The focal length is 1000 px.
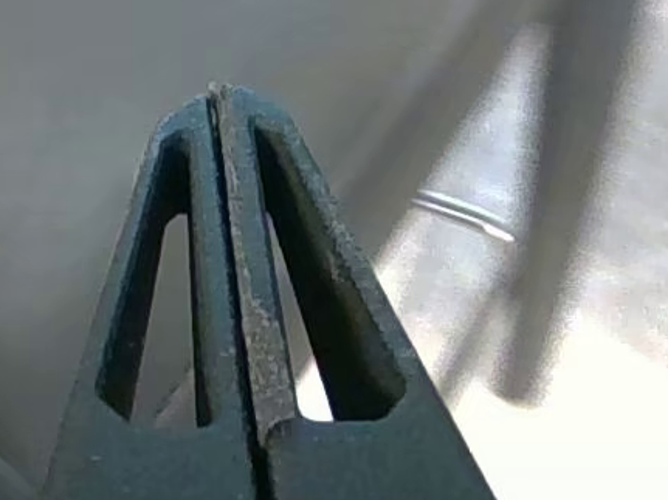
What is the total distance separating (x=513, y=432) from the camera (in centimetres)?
79.6

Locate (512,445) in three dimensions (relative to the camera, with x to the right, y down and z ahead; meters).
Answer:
(0.127, 0.143, 0.794)

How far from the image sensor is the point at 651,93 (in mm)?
1006

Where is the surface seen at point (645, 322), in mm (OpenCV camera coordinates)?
(238, 54, 850)

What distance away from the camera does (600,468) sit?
78.2 cm

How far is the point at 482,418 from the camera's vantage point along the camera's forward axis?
0.804 m

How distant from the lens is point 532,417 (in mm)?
805

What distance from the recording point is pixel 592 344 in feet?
2.753

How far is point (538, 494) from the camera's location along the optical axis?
77.0 centimetres

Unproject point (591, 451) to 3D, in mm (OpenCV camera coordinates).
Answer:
(181, 144, 789)

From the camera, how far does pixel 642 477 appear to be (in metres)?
0.778

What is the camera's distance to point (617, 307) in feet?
2.820
